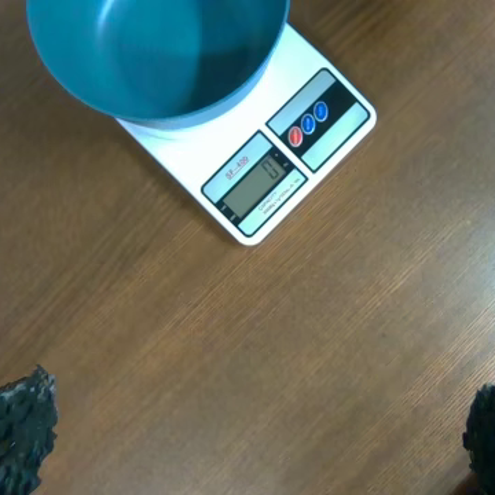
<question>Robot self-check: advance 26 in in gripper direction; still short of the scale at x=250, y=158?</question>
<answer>No.</answer>
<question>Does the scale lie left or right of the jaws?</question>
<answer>Left.</answer>
